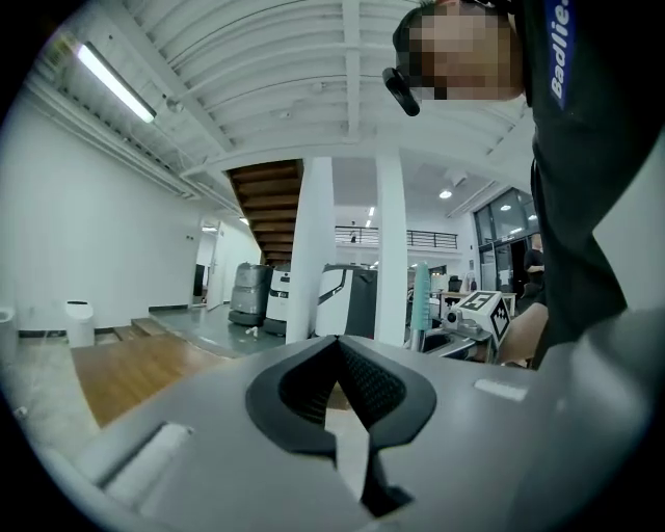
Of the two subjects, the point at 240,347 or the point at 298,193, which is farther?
the point at 298,193

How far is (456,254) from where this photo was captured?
5.78m

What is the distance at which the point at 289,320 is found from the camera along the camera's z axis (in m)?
1.45

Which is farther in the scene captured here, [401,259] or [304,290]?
[304,290]

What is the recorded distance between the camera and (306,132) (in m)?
1.54

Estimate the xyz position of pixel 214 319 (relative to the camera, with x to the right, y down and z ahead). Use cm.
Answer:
(-215.5, 110.2, 228.3)

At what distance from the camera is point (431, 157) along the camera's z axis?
1.47 m

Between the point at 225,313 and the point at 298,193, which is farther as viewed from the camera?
the point at 225,313

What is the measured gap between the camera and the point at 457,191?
5006 millimetres

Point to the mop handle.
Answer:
(421, 296)

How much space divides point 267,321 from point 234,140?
258.3 centimetres

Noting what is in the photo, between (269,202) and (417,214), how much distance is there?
20.612 feet

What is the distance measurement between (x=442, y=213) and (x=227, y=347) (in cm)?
834.4

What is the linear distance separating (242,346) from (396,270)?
1.86 meters

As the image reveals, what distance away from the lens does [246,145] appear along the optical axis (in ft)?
5.40

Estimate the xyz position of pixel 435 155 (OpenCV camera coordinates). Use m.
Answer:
(1.157, -1.184, 1.428)

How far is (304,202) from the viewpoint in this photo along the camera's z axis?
164.2 centimetres

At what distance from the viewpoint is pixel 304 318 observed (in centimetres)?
169.9
